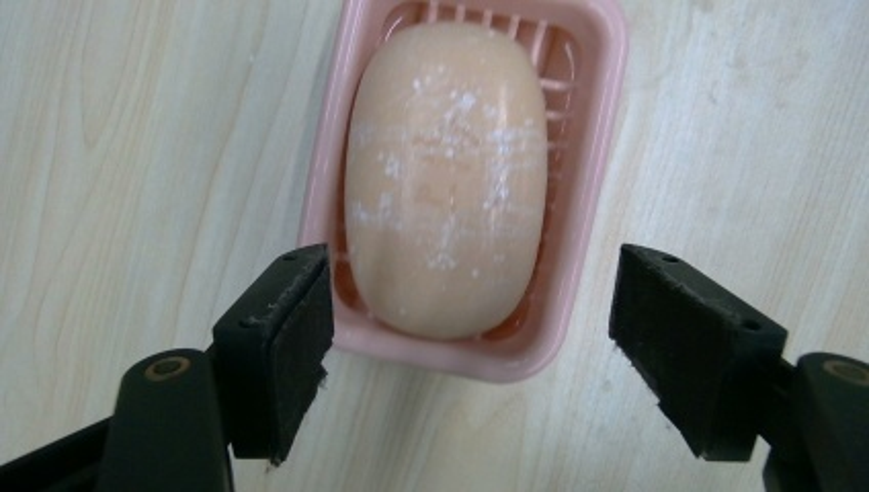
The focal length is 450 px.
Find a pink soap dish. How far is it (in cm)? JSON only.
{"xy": [570, 33], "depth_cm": 13.6}
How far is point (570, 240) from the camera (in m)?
0.129
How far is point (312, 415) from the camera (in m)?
0.170
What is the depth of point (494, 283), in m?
0.122
